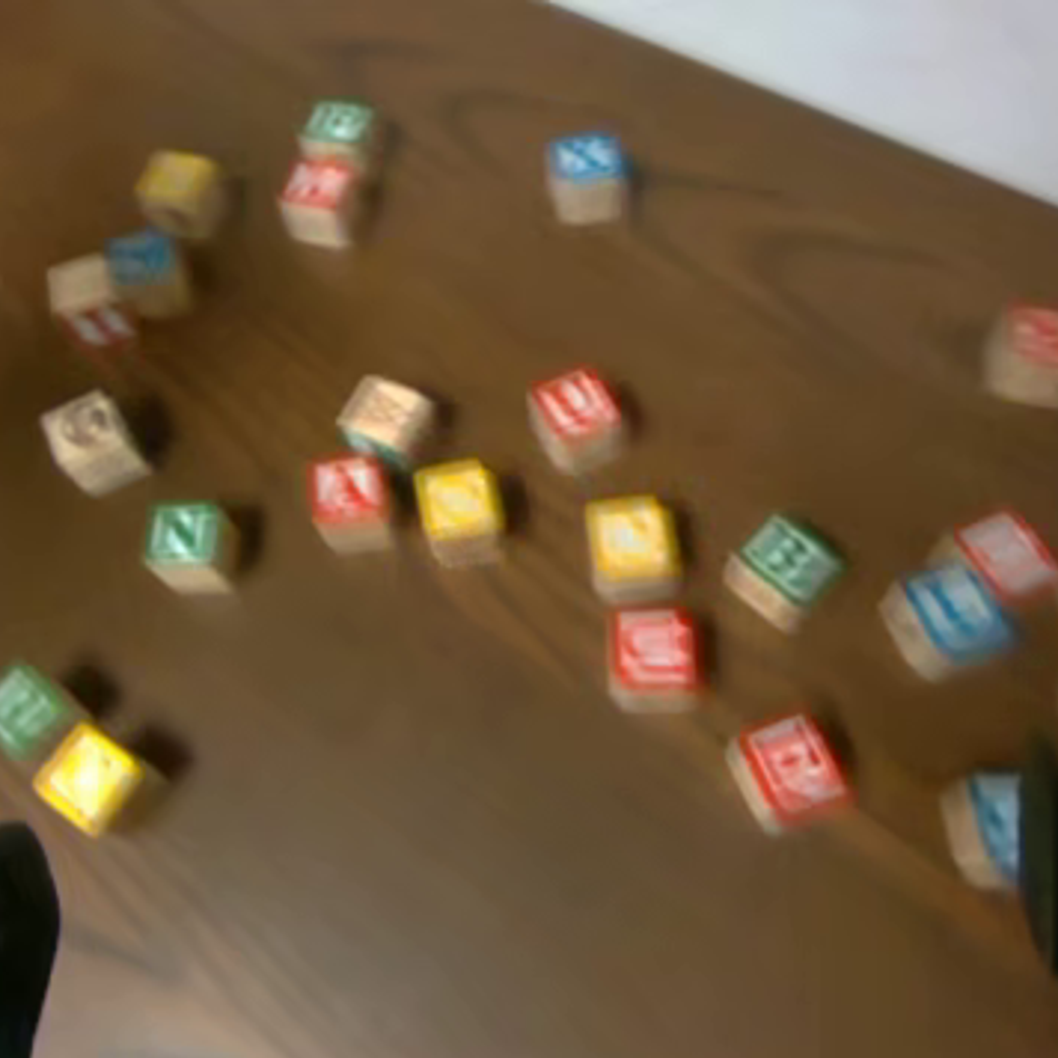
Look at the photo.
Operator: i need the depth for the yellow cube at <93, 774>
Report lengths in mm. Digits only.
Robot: 373
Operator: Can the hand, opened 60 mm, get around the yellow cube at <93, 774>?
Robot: Yes
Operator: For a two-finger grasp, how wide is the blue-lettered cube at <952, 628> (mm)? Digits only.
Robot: 41
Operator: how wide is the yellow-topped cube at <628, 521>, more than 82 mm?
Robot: No
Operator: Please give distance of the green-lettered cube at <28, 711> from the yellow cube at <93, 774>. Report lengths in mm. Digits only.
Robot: 39
